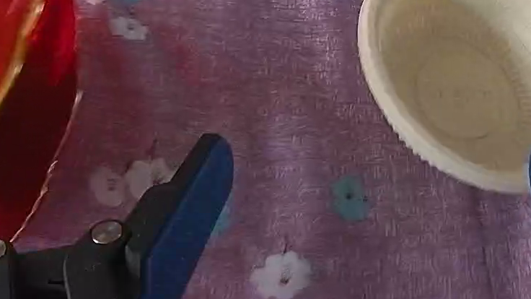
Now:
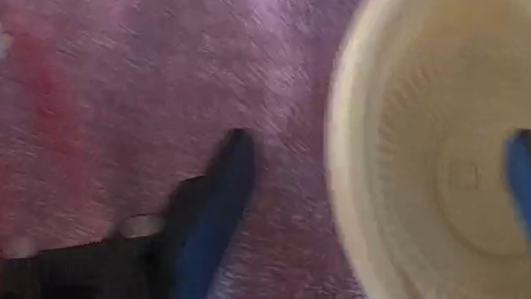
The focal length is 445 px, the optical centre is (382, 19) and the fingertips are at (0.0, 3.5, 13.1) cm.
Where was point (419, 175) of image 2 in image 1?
[408, 89]
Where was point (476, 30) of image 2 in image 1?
[431, 6]
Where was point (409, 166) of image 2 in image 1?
[400, 81]
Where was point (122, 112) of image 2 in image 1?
[232, 63]
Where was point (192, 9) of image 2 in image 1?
[265, 7]
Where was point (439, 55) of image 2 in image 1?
[411, 23]
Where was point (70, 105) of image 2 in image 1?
[197, 62]
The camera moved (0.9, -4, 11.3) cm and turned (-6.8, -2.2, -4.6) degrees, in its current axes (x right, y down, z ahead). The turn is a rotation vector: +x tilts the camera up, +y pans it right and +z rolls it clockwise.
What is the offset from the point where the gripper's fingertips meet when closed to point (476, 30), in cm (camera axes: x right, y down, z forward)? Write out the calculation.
Match in image 1: (431, 6)
Lens distortion: small
Corrected for the turn = (431, 6) rotated by (6.8, 2.2, 4.6) degrees = (452, -43)
Disparity in y = -43 − 30 = -73 px
Pixels from centre = -43 − 19 = -62 px
Depth = (focal length × move down − pixels from centre × move ahead) / disparity = (445 × (-4) − (-62) × 11.3) / (-73) = (-1780 − (-700.6)) / (-73) = -1079.4 / (-73) = 14.8 cm
Right of the camera = (x − centre x) × depth / focal length = (476 − 382) × 14.8 / 445 = 3.1 cm
Down from the camera = (y − centre y) × depth / focal length = (30 − 19) × 14.8 / 445 = 0.4 cm
From the fingertips = (right, down, depth) − fingertips = (3.1, 0.4, 14.8) − (0.0, 3.5, 13.1) = (3.1, -3.1, 1.7) cm
Between the fingers? no
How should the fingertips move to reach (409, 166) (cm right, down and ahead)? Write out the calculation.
Match in image 1: (400, 81)
Lens distortion: small
Corrected for the turn = (400, 81) rotated by (6.8, 2.2, 4.6) degrees = (414, 30)
Disparity in y = 30 − 166 = -136 px
Pixels from centre = 30 − 19 = 11 px
Depth = (focal length × move down − pixels from centre × move ahead) / disparity = (445 × (-4) − 11 × 11.3) / (-136) = (-1780 − 124.3) / (-136) = -1904.3 / (-136) = 14.0 cm
Right of the camera ≈ 0.9 cm
Down from the camera ≈ 4.8 cm
From the fingertips = (right, down, depth) − fingertips = (0.9, 4.8, 14.0) − (0.0, 3.5, 13.1) = (0.9, 1.3, 0.9) cm
Between the fingers? maybe
